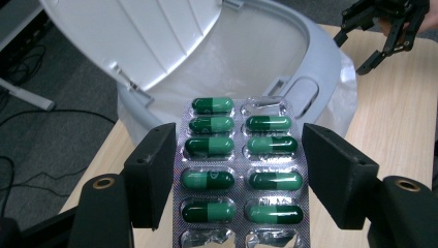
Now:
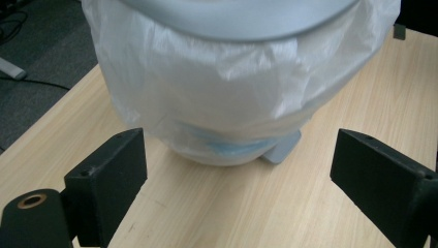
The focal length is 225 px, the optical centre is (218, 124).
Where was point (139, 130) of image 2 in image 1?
on the gripper
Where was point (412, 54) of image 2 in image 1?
[407, 62]
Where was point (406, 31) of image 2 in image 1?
hidden
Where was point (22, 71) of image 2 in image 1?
[51, 102]
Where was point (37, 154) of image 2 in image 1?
hidden
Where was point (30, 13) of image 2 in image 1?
[47, 46]
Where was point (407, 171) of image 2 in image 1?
on the gripper
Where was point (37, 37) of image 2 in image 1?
[58, 68]
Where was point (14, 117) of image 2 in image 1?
[53, 145]
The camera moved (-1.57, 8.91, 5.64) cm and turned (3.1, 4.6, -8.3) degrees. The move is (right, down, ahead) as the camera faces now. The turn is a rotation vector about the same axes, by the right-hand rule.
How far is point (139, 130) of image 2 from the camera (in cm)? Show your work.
In image 1: it moves with the camera, so can't triangulate
Depth ~ 9.2 cm
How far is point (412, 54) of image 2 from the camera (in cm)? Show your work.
In image 1: (407, 62)
Lens distortion: small
Corrected for the turn = (407, 62) rotated by (-3.1, -4.6, 8.3) degrees = (382, 103)
Disparity in y = 103 - 54 = 49 px
Pixels from centre = 103 - 124 = -21 px
Depth = (focal length * move down - pixels from centre * move ahead) / disparity = (225 * 8.91 - (-21) * 5.64) / 49 = (2004.75 - (-118.44)) / 49 = 2123.19 / 49 = 43.3 cm
